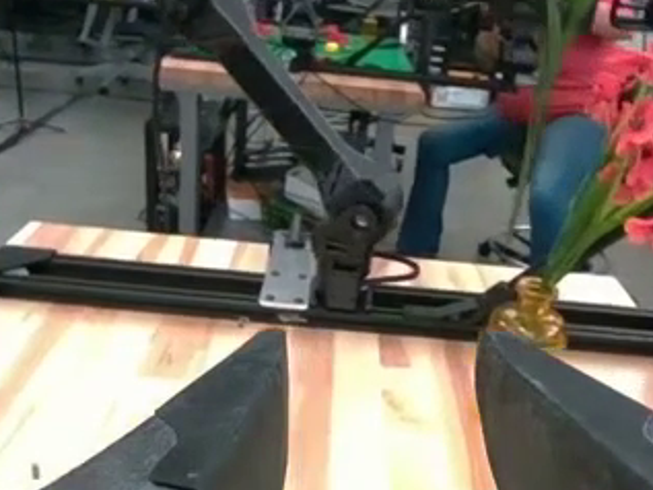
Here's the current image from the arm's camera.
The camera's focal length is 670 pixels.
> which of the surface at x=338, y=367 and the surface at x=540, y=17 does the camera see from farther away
The surface at x=338, y=367
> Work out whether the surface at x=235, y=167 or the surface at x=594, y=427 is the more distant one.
The surface at x=235, y=167
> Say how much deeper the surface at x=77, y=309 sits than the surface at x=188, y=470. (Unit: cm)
61.4 centimetres
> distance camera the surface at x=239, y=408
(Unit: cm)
7.6 centimetres
